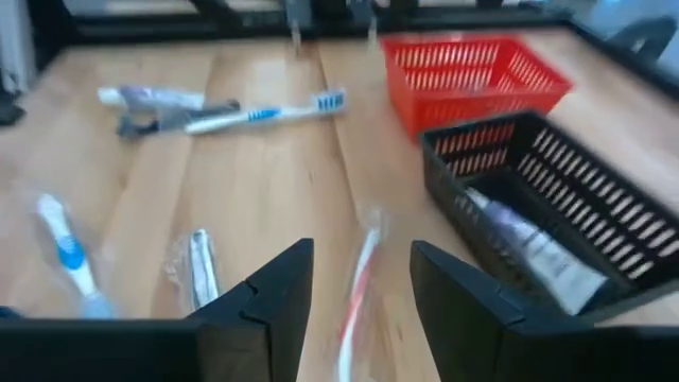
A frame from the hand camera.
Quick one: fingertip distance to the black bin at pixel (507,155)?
0.234 m.
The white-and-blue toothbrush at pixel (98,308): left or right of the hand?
Left.
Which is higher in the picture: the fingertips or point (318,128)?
Point (318,128).
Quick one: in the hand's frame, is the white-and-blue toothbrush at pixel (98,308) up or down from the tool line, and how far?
Down: 0.082 m.
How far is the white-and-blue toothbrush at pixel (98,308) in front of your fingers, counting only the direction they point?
0.073 m.
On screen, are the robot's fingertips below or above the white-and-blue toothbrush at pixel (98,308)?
Above.
